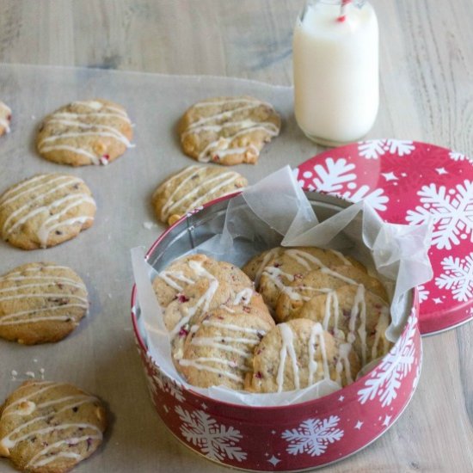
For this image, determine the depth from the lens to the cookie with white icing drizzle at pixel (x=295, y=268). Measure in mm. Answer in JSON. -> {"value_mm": 880}
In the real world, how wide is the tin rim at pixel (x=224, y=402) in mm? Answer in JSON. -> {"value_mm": 186}
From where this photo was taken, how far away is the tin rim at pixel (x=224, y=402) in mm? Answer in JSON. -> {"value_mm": 772}
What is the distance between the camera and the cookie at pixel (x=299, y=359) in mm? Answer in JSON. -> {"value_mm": 805}
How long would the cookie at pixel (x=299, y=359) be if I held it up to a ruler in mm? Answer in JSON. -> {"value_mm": 63}
